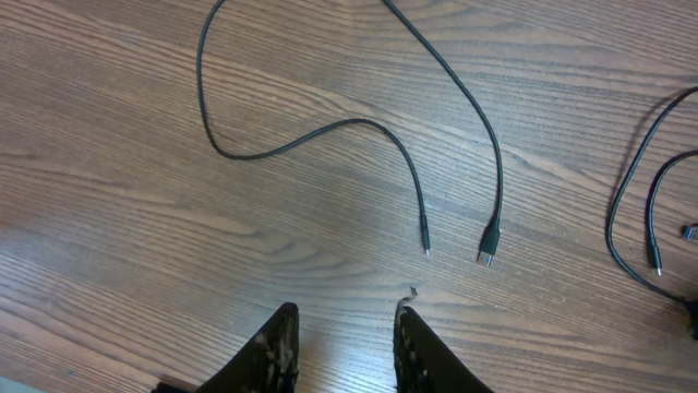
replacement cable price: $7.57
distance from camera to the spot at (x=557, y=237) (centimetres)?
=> approx. 36.3 cm
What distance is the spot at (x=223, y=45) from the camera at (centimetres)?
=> approx. 37.2 cm
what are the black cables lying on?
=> the wooden surface
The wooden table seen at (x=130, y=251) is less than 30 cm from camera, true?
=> nope
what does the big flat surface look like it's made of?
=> it looks like brown wood with a visible grain.
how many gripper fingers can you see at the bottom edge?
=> two
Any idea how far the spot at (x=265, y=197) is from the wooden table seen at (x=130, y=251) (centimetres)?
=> approx. 16.7 cm
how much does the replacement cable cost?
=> $7.57
